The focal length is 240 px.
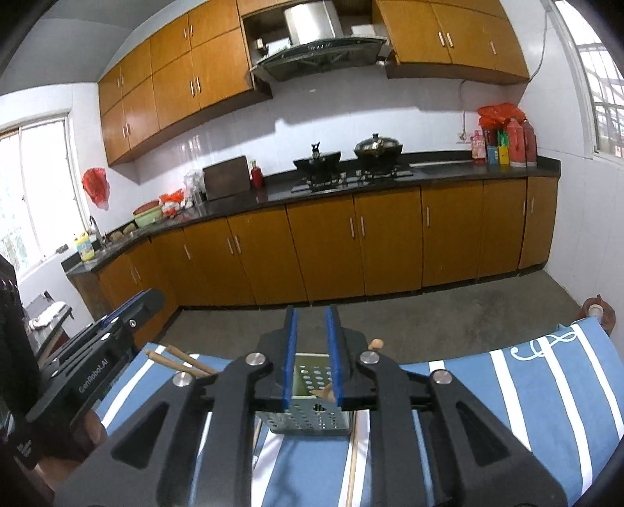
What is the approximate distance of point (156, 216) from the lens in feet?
6.062

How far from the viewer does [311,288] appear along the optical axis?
156.2cm

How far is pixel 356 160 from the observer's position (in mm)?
1664

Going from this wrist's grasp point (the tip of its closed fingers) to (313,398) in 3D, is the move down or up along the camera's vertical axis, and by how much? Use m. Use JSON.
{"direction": "down", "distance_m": 0.120}

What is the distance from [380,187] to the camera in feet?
3.975

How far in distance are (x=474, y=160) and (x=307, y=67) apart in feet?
4.735

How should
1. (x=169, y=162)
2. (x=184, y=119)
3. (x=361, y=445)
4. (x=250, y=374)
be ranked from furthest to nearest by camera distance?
(x=169, y=162), (x=184, y=119), (x=361, y=445), (x=250, y=374)

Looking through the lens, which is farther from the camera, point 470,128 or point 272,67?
point 470,128

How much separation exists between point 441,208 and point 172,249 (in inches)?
71.96

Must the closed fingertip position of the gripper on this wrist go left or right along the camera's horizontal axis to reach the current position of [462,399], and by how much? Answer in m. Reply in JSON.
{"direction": "right", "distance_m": 0.047}

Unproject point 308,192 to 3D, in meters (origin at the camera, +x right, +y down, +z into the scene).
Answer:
(-0.014, -0.356, 1.337)

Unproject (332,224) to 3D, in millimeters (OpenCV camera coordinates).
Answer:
(122, -170, 1346)

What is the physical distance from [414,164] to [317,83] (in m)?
0.957

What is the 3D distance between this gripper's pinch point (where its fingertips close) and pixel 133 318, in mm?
125

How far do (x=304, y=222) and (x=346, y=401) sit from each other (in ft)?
4.324

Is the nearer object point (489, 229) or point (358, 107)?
point (489, 229)

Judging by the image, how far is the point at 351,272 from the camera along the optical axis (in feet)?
4.817

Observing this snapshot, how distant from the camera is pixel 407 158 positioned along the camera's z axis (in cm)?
160.9

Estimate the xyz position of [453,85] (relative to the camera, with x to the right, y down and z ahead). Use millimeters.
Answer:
(1124, -1328, 1275)

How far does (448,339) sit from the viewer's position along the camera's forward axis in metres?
1.090

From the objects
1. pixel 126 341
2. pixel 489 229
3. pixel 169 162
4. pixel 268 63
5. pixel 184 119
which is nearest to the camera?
pixel 126 341

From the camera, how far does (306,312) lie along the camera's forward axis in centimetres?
159.2

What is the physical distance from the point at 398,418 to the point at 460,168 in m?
1.666

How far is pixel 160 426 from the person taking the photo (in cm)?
4.9

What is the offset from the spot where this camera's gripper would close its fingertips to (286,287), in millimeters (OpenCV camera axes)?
(-163, 181, 1455)

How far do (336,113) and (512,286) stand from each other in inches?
71.44

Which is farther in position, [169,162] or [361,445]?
[169,162]
